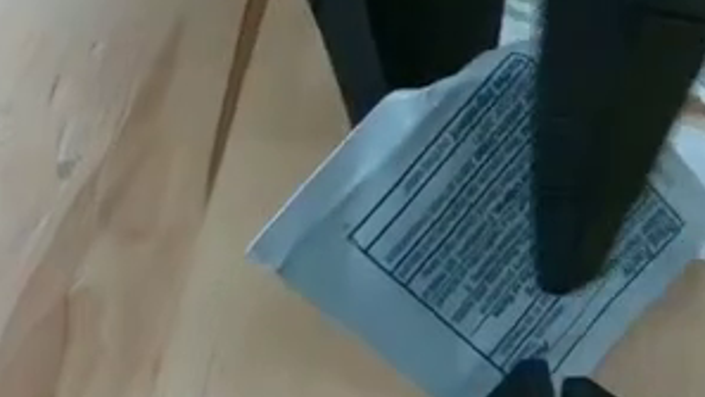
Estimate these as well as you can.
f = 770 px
- what is distance of the spot at (594, 51) to the camera
Reply in plain English.
- Roughly 0.073 meters.
- Estimate the camera's range to the spot at (464, 51). Reply in plain English.
- Its depth is about 0.099 meters.
- Depth to the spot at (373, 43), please. Reply in plain English.
- Somewhere near 0.090 meters.
- what is distance of the spot at (661, 314) to the camera
Reply in plain English.
- 0.092 meters.
- the depth at the spot at (378, 139)? Reply in plain English.
- I'd estimate 0.086 meters.
- Say the depth of the spot at (642, 158). Reply in plain English.
- Estimated at 0.079 meters.
